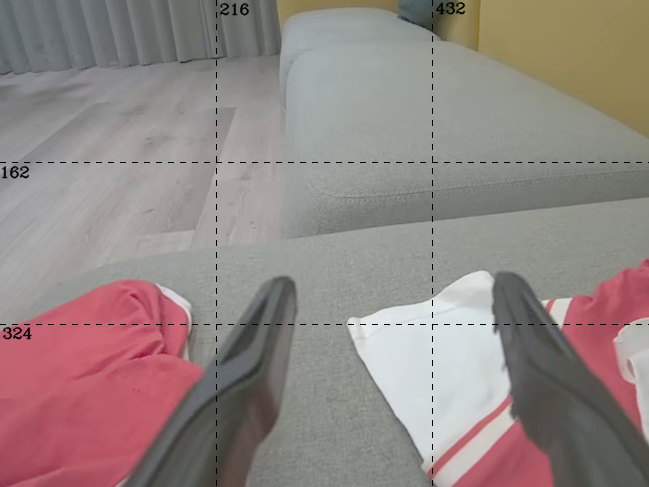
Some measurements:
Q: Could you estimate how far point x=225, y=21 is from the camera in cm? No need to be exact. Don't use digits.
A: Three hundred fifty-four centimetres
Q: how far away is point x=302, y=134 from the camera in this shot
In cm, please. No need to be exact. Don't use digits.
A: Eighty-five centimetres
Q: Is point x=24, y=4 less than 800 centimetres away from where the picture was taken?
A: Yes
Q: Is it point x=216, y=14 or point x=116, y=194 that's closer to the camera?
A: Point x=116, y=194
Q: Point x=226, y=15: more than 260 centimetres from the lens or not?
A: Yes
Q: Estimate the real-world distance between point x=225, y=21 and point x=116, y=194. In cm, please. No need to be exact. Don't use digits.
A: Two hundred thirty-eight centimetres
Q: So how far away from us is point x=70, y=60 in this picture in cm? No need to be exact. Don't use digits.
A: Three hundred sixty-one centimetres
